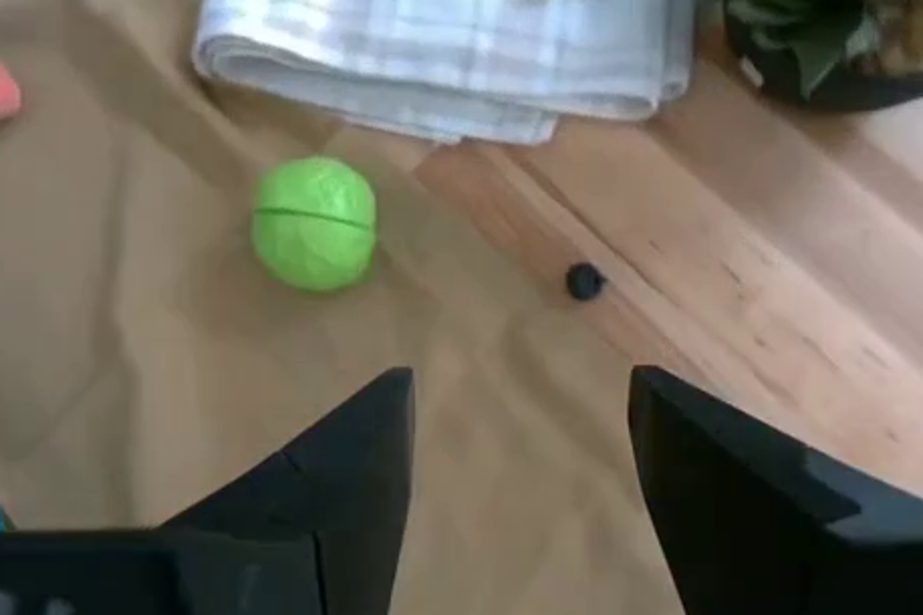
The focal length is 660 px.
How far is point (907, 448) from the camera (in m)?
0.24
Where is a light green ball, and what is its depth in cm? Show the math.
Location: (315, 222)
Endpoints: (309, 291), (320, 156)
Size in the image = √((320 - 309)² + (291 - 156)²) = 135 px
Real size ≈ 5.2 cm
Distance from the camera = focal length · real size / size in the image = 660 · 5.2 / 135 = 25.4 cm
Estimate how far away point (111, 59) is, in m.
0.30
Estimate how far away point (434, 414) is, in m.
0.26
